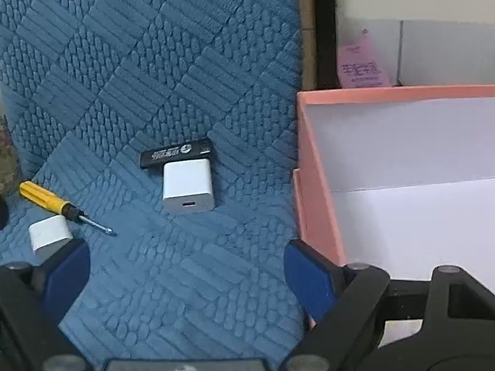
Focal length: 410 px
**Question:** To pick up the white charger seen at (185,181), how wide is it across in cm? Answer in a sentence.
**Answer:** The white charger seen at (185,181) measures 4.8 cm across.

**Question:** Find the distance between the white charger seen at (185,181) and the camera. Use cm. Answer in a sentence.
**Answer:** The depth of the white charger seen at (185,181) is 40.4 cm.

